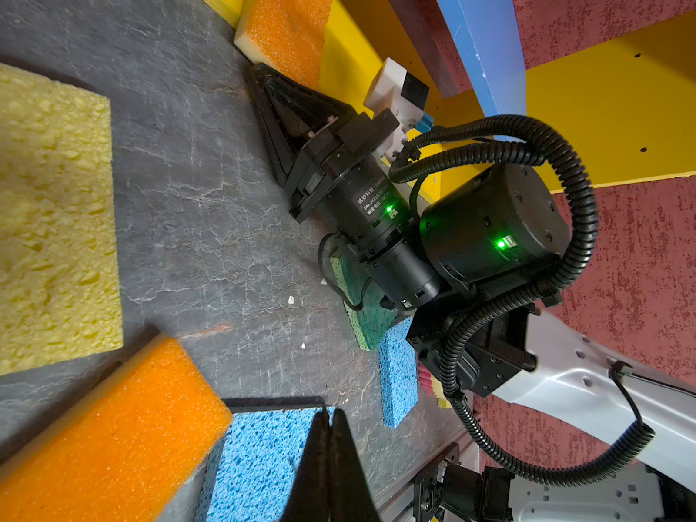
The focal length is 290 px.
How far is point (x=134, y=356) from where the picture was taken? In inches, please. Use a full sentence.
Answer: The camera sees point (x=134, y=356) at a depth of 6.2 in.
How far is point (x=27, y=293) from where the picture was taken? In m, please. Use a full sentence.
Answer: The camera sees point (x=27, y=293) at a depth of 0.116 m.
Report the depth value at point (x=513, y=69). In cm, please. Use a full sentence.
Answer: Point (x=513, y=69) appears at a camera distance of 38.5 cm.
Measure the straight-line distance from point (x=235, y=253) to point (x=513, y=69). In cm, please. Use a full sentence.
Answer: The estimated distance from point (x=513, y=69) to point (x=235, y=253) is 40.5 cm.
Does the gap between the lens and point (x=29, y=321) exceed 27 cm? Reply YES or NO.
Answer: NO
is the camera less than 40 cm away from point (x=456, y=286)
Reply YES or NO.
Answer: YES
